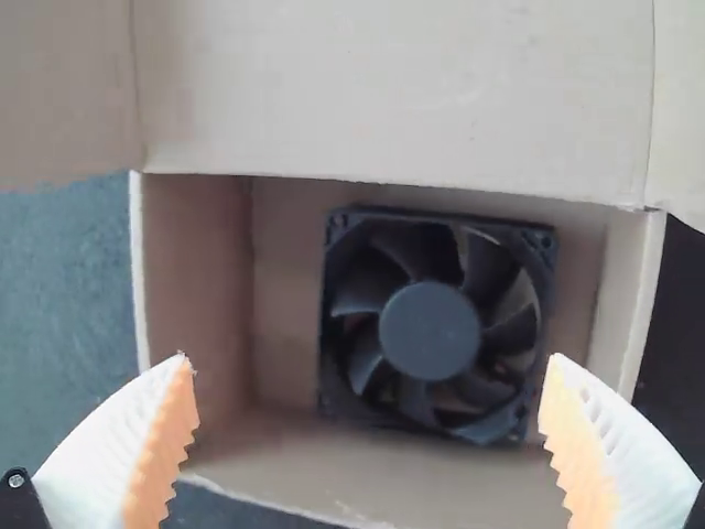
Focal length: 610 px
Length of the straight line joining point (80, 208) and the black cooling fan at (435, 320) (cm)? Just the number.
21.8
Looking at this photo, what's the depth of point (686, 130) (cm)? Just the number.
13.4
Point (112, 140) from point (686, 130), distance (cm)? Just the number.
17.3
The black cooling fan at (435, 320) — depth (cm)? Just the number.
23.9
